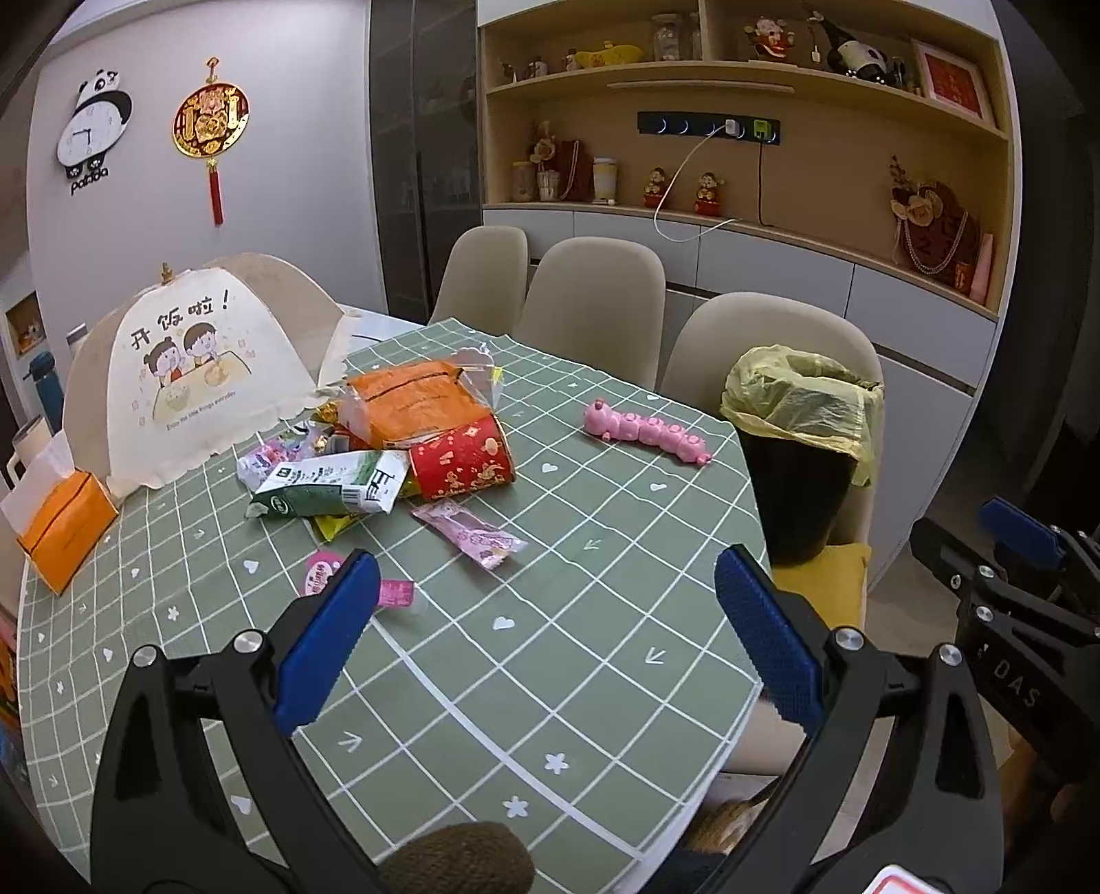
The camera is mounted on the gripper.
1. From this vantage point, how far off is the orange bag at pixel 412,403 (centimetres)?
40.2 centimetres
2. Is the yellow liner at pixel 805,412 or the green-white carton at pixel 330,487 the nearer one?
The green-white carton
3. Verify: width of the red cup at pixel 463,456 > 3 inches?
No
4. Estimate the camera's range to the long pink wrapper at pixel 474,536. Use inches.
12.5 inches
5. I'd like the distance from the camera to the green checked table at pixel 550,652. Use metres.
0.254 metres
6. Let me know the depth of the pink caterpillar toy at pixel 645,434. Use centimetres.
43.8 centimetres
